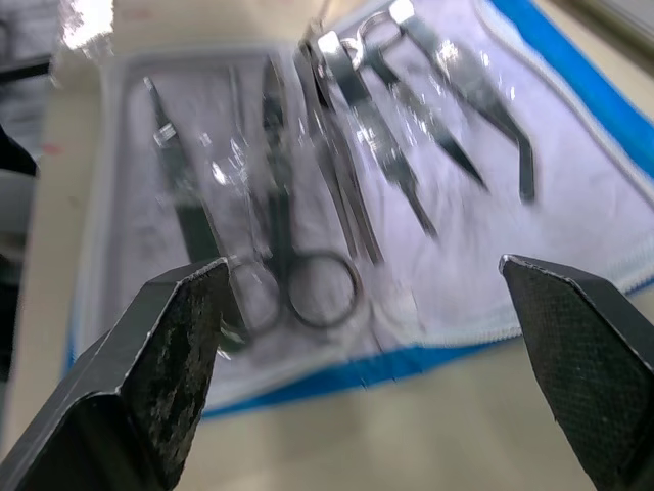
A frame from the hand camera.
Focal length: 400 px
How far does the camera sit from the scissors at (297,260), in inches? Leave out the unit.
4.9

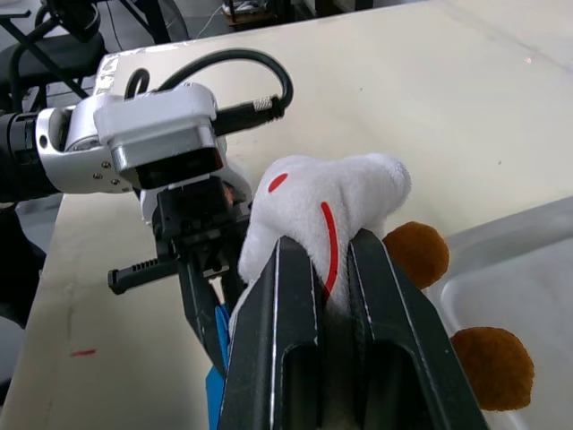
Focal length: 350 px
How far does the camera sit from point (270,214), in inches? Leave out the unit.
3.6

